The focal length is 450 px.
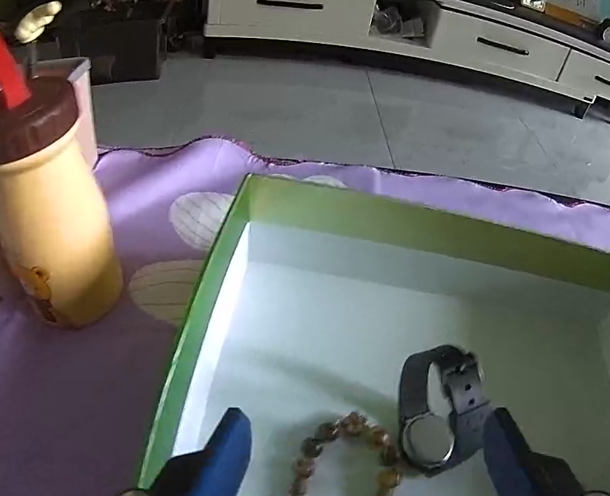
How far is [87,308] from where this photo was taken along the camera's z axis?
0.251 m

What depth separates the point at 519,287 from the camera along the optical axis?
0.279 metres

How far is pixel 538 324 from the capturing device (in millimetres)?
287

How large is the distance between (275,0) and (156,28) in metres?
0.431

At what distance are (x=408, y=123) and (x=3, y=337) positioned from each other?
137.2 centimetres

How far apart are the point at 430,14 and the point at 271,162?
4.890ft

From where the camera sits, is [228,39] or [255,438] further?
[228,39]

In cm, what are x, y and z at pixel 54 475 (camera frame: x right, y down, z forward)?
(-13.8, 11.3, 18.7)

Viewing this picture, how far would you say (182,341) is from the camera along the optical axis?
6.94 inches

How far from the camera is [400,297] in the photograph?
0.294 meters

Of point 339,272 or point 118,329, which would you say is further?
point 339,272

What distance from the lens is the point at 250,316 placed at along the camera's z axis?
0.273 m

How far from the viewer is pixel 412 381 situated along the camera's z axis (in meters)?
0.214

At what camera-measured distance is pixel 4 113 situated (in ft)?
0.568

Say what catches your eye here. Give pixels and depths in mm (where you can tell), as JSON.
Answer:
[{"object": "brown lid", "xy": [33, 126], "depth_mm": 172}, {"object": "brown bead bracelet", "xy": [342, 478]}, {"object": "dark watch", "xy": [434, 413], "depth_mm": 227}]

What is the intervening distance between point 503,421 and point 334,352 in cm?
16.7

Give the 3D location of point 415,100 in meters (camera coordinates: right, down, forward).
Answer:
(0.391, -0.551, 1.554)

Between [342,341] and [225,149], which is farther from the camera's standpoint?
[225,149]
